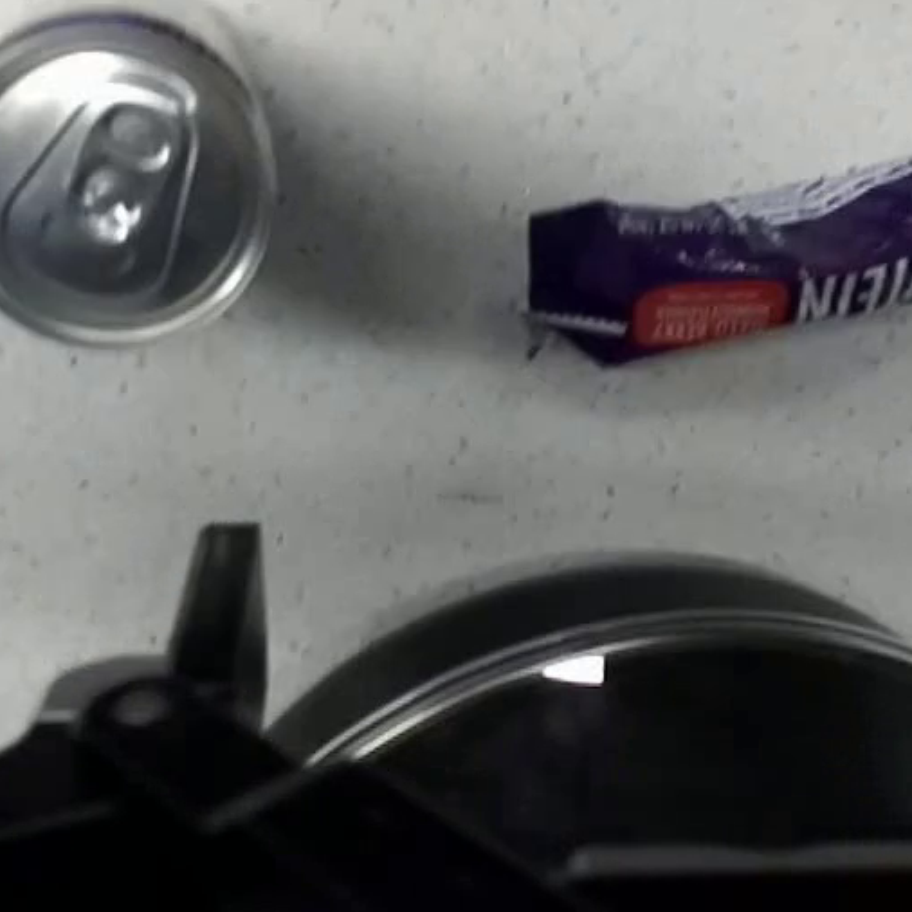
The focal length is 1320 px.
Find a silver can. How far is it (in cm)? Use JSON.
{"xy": [107, 177], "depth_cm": 21.2}
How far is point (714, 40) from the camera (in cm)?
32.5
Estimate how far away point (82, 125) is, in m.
0.209
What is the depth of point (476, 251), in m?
0.336
